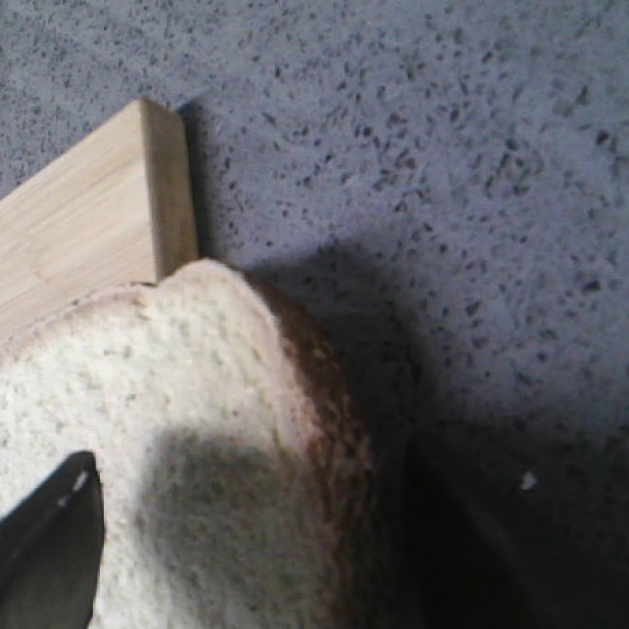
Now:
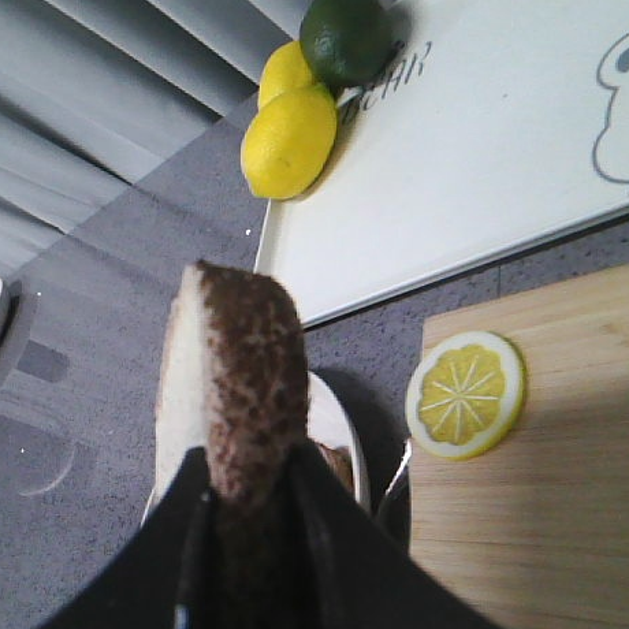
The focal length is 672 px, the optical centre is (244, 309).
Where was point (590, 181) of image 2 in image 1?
out of view
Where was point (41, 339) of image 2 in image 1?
out of view
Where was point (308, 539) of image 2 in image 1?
on the gripper
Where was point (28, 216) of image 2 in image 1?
out of view
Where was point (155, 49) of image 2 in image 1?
out of view
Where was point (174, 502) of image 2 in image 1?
on the gripper
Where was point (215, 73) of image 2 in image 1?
out of view
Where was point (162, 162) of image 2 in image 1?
out of view
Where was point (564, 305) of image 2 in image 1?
out of view
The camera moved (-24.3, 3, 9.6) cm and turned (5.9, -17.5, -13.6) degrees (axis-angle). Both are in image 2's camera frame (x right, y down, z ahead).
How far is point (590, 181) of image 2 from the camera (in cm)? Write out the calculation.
Match in image 1: out of view, so can't triangulate
Estimated depth ~ 31.3 cm
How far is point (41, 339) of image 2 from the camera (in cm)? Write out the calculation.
Match in image 1: out of view, so can't triangulate
Estimated depth ~ 91.3 cm
